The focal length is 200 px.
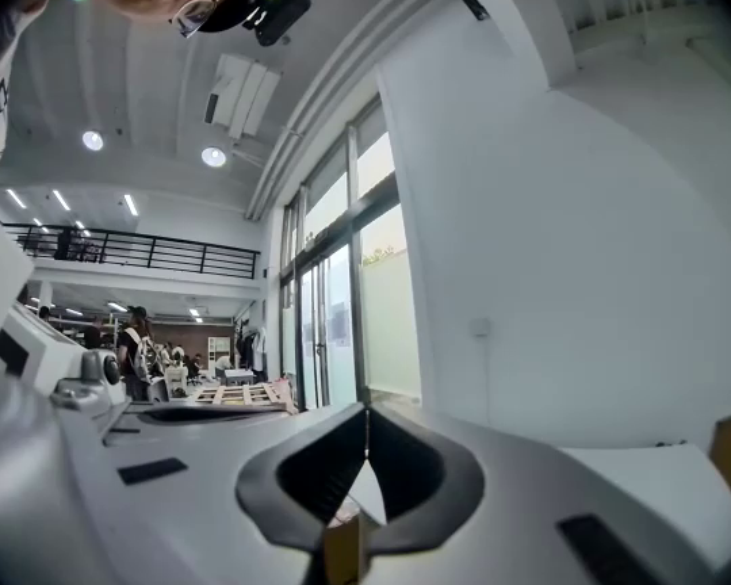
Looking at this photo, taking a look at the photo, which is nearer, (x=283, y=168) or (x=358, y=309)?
(x=358, y=309)

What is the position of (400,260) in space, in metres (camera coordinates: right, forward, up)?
(0.301, 1.760, 0.279)

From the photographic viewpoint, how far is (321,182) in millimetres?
3396

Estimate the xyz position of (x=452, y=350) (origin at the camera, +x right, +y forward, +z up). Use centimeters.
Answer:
(44.7, 97.3, -29.4)

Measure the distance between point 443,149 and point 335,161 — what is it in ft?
8.395

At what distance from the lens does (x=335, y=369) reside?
232.9 centimetres

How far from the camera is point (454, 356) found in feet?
3.159

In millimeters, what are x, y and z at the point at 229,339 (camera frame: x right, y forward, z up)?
(-4836, 6405, -1632)

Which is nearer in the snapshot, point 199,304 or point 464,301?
point 464,301

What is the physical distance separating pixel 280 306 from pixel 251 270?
63.42 inches

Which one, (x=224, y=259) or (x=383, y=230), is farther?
(x=224, y=259)

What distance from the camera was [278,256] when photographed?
164.13 inches

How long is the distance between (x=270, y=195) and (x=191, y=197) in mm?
2102

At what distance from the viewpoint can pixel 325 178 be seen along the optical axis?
3285 millimetres

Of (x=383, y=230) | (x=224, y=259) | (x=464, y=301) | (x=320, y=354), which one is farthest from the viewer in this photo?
(x=224, y=259)

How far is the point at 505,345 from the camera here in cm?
77.6

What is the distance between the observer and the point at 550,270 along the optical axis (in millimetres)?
662

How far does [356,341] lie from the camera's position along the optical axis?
2.006 m

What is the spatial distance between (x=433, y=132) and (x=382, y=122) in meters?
1.571

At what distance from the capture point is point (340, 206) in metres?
2.699

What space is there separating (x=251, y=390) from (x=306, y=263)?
225.9 centimetres

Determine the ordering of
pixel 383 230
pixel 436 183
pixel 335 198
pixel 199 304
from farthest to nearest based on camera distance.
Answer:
pixel 199 304, pixel 335 198, pixel 383 230, pixel 436 183

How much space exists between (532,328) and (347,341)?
1.787 metres
